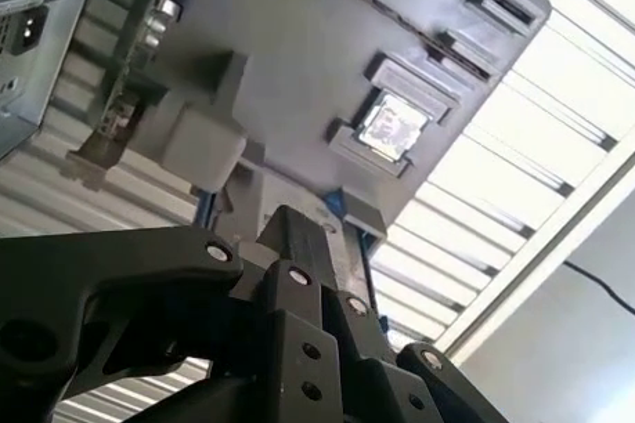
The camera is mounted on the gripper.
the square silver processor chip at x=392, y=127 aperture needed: 35 mm.
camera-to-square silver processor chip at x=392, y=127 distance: 339 mm.
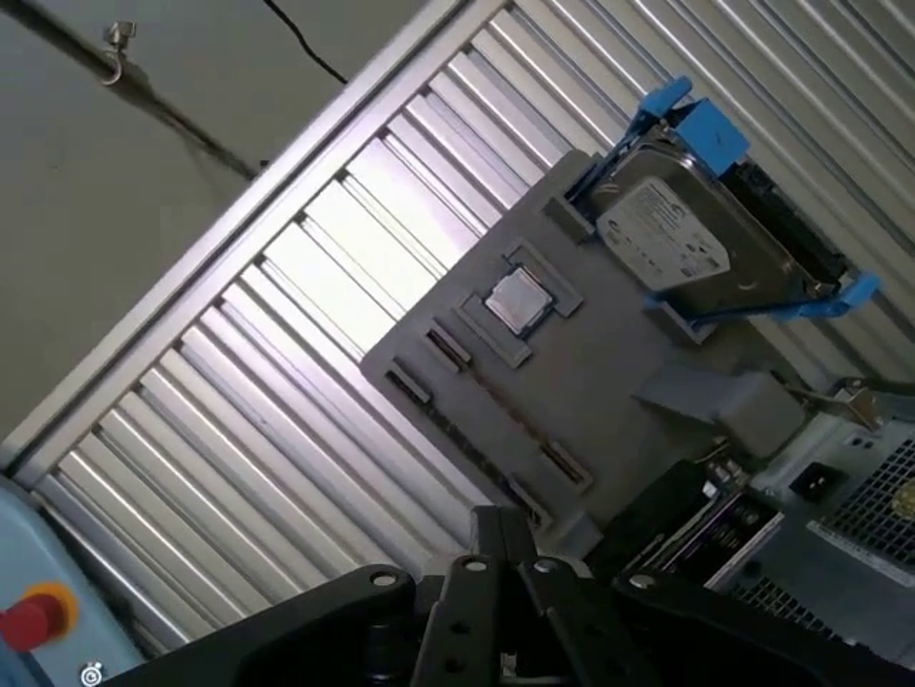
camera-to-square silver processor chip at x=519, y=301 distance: 358 mm.
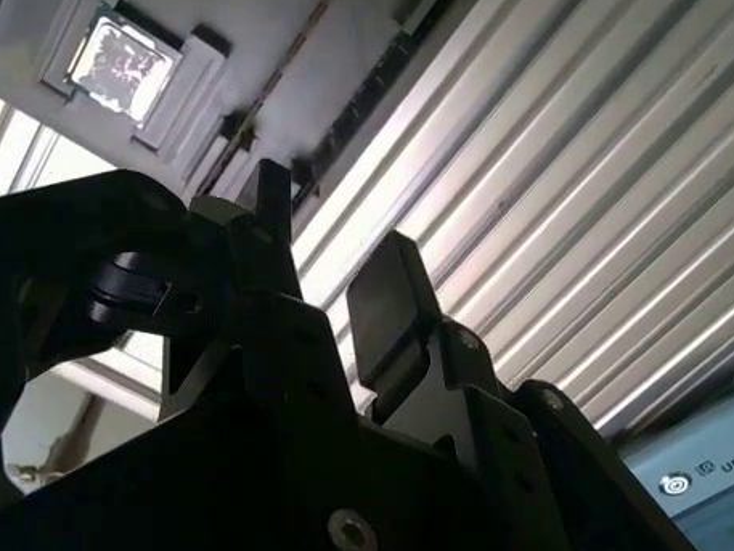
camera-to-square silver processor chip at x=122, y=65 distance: 256 mm.
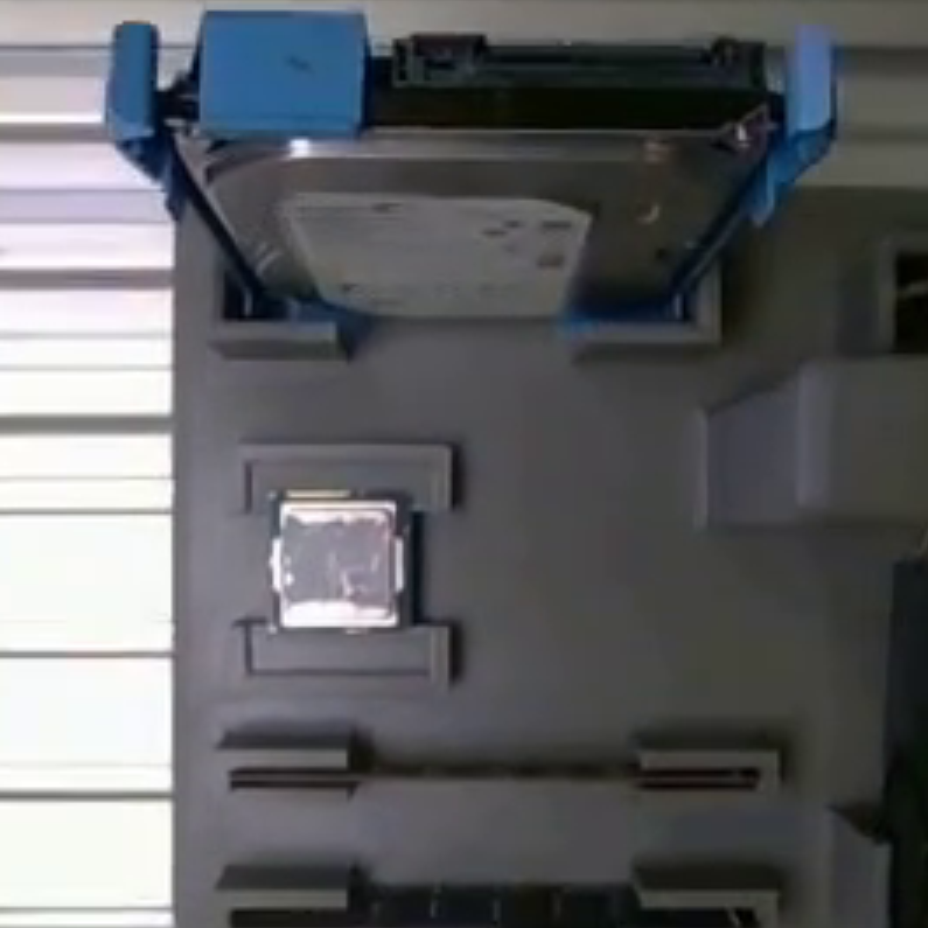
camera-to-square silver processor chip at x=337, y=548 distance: 357 mm.
